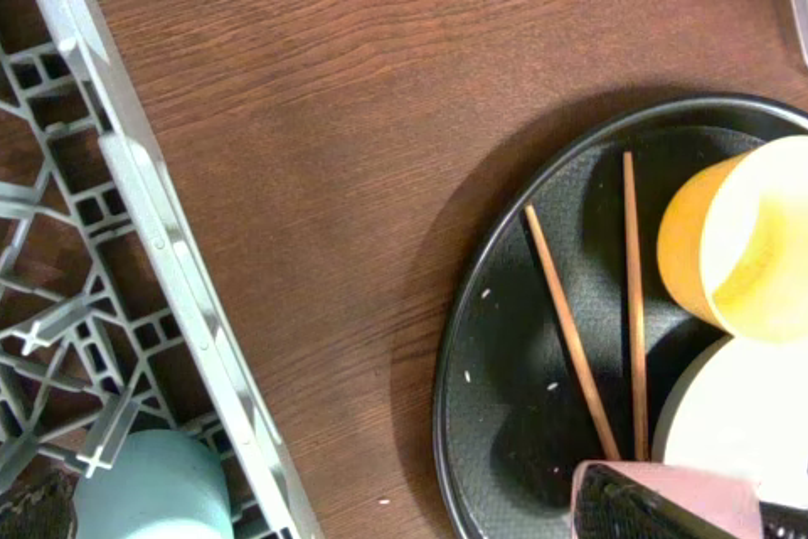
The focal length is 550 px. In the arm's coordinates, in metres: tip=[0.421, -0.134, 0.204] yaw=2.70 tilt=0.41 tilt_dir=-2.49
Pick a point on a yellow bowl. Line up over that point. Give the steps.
Yellow bowl: at (763, 221)
Where the gripper would land: (253, 328)
Gap right in the picture ≈ 0.328 m
Gap up in the picture ≈ 0.065 m
Picture right, in the arm's axes = (cos(yaw), sin(yaw)) = (cos(2.70), sin(2.70)) = (-0.904, 0.427)
Picture up, in the arm's axes = (-sin(yaw), cos(yaw)) = (-0.427, -0.904)
Move = gap right × picture right + gap up × picture up = 0.328 × (-0.904, 0.427) + 0.065 × (-0.427, -0.904) = (-0.324, 0.081) m
Goal = tip + move = (0.421, -0.134) + (-0.324, 0.081) = (0.097, -0.053) m
Distance to move = √((-0.324)² + 0.081²) = 0.334 m
Lined up already (within 0.02 m)? 0.334 ≥ 0.02, so no
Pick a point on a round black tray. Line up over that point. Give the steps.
Round black tray: at (514, 428)
Where the gripper would land: (253, 328)
Gap right in the picture ≈ 0.162 m
Gap up in the picture ≈ -0.067 m
Picture right, in the arm's axes = (cos(yaw), sin(yaw)) = (cos(2.70), sin(2.70)) = (-0.904, 0.427)
Picture up, in the arm's axes = (-sin(yaw), cos(yaw)) = (-0.427, -0.904)
Move = gap right × picture right + gap up × picture up = 0.162 × (-0.904, 0.427) + (-0.067) × (-0.427, -0.904) = (-0.118, 0.130) m
Goal = tip + move = (0.421, -0.134) + (-0.118, 0.130) = (0.303, -0.004) m
Distance to move = √((-0.118)² + 0.130²) = 0.176 m
Lined up already (within 0.02 m)? 0.176 ≥ 0.02, so no
